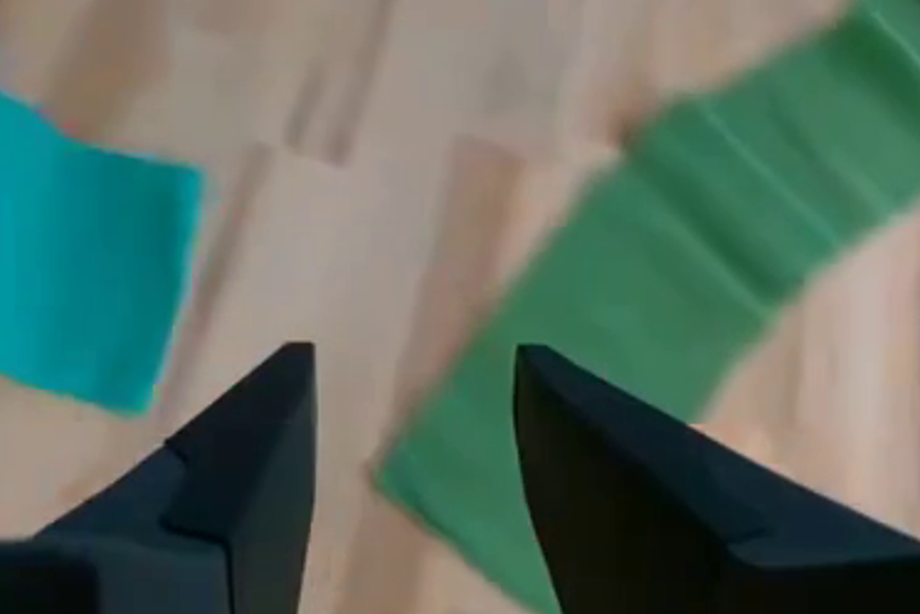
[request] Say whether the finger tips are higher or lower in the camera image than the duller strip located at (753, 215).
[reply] lower
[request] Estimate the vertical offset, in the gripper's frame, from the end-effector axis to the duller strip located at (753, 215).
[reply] down by 2.5 inches
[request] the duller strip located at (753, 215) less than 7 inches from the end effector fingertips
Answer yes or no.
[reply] no
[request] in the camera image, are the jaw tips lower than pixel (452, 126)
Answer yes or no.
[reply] yes
